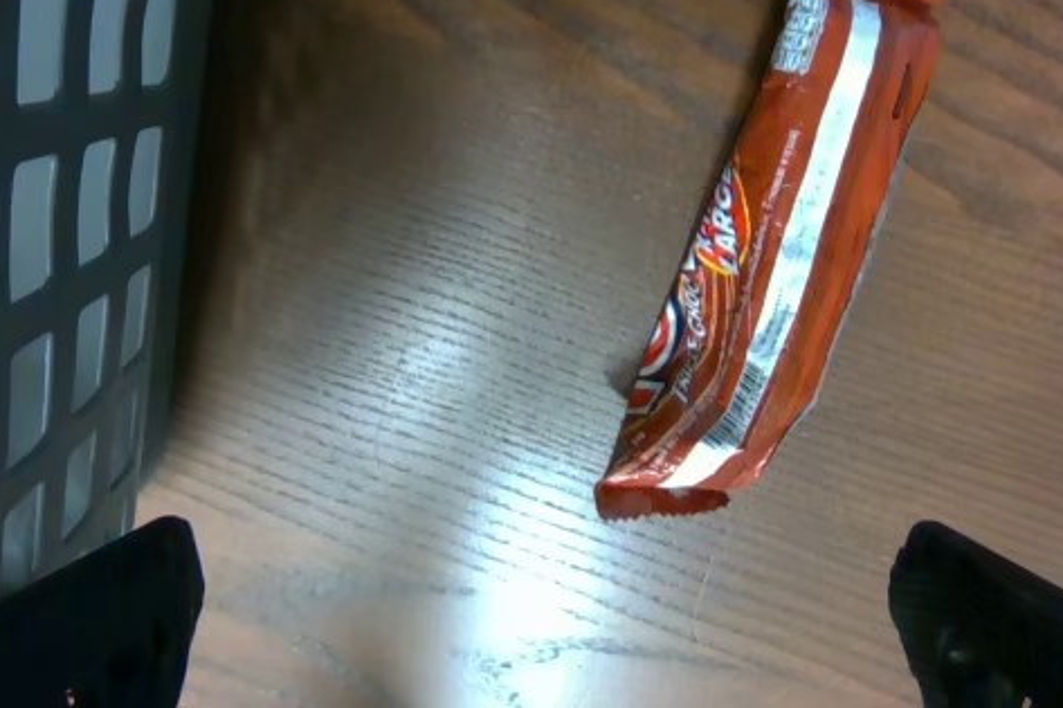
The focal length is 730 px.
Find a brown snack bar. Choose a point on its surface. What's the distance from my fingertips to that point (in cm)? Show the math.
Where the fingertips would meet: pixel (533, 562), depth: about 9.5 cm
Brown snack bar: pixel (731, 369), depth: about 20.7 cm
Ahead = object depth - fingertip depth = 20.7 - 9.5 = 11.2 cm
Right of the fingertips: about 5.5 cm
Down from the fingertips: about -1.5 cm
Total distance = sqrt(ahead^2 + right^2 + down^2) = sqrt(11.2^2 + 5.5^2 + (-1.5)^2) = 12.6 cm
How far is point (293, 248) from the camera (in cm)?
23.5
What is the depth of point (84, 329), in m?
0.161
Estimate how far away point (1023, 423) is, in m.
0.238
